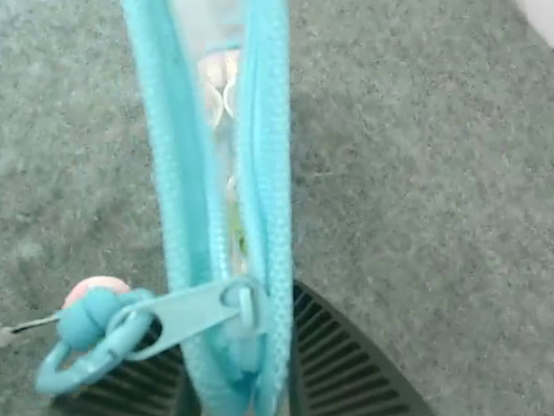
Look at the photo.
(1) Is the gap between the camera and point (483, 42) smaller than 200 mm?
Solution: No
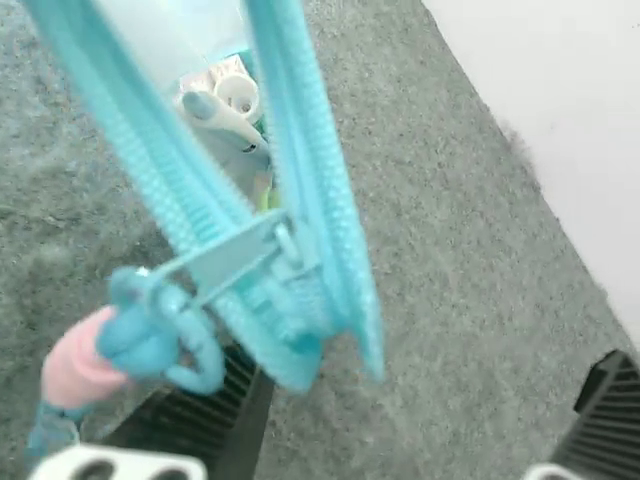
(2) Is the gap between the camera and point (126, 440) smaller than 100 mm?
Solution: Yes
